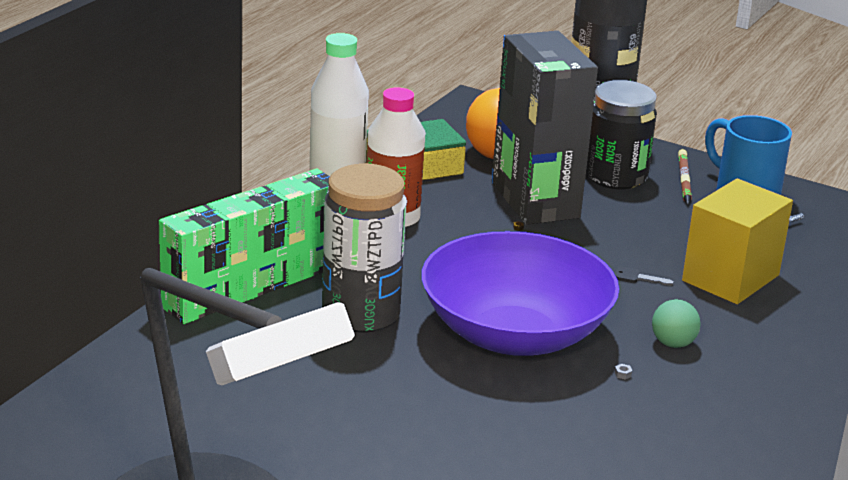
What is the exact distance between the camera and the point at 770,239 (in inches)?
61.56

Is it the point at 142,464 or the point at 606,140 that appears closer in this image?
the point at 142,464

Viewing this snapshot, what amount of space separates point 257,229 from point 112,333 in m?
0.157

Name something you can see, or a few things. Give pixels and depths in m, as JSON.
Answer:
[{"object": "ball", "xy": [676, 323], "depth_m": 1.461}, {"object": "block", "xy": [736, 240], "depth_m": 1.534}]

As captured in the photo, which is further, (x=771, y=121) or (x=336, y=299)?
(x=771, y=121)

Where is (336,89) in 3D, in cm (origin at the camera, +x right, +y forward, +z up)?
(-8.5, 161.1, 14.6)

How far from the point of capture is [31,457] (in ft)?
4.254

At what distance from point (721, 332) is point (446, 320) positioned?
0.865ft

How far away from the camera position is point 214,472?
1.263 m

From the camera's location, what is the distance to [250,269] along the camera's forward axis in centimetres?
150.3

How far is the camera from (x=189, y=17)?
2005 mm

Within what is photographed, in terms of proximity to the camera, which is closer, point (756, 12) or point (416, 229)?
point (416, 229)

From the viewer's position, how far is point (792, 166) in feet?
11.504

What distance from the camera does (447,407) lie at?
1387 mm

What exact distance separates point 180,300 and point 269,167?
6.288 ft

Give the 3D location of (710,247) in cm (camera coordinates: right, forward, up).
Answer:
(26.8, 155.6, -0.7)

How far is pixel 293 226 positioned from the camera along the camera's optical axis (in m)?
1.517

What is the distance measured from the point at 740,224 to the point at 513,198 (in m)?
0.264
